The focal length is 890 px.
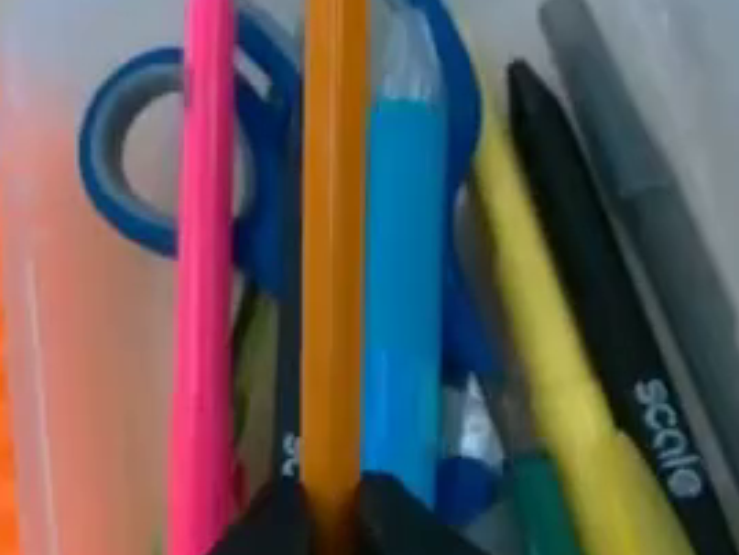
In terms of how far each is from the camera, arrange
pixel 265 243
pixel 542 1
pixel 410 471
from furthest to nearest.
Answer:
pixel 542 1
pixel 265 243
pixel 410 471

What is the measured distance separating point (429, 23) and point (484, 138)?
21 millimetres

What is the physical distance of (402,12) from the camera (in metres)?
0.156

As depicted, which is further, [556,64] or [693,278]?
[556,64]

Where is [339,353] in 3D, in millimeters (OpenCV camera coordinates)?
(-4, 9, 100)

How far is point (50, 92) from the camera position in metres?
0.181

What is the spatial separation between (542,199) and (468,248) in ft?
0.047

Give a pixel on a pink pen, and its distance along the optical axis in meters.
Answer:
(204, 278), 0.152 meters

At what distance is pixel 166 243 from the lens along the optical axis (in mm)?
163

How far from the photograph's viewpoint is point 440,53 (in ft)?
0.506

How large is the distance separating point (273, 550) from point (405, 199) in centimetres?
7.3

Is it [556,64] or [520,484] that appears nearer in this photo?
[520,484]

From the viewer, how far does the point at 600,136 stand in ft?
0.527

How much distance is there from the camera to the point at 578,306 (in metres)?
0.145

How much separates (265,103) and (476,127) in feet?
0.124

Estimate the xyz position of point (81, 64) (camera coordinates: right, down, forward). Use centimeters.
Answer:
(-5.9, -4.4, 18.1)

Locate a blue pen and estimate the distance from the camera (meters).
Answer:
[405, 278], 0.139 meters

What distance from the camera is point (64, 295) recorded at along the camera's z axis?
0.550 feet

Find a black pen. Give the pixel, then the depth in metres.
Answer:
(619, 336), 0.141 metres

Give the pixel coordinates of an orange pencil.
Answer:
(333, 193)

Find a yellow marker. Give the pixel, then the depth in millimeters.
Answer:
(567, 416), 137 millimeters

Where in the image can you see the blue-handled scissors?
(155,127)

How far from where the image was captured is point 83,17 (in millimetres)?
182
